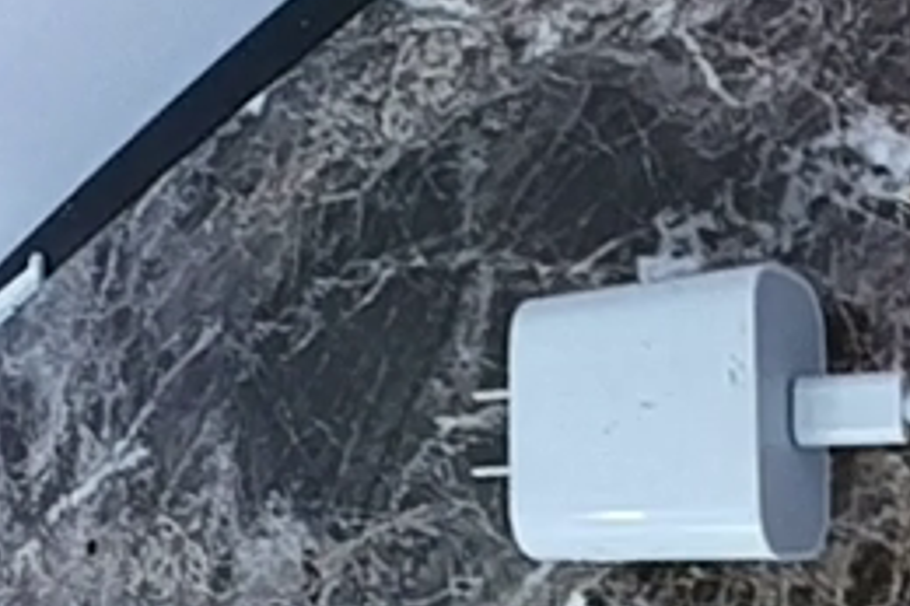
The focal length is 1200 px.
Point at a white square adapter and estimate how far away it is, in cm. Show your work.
Location: (649, 390)
Endpoints: (668, 281), (668, 558)
Size in pixels = 558 - 281 = 277 px
Real size: about 4.0 cm
Depth = focal length * real size / size in pixels = 1200 * 4.0 / 277 = 17.3 cm
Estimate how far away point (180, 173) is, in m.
0.286
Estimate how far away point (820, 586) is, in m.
0.179
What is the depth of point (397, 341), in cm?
23.6
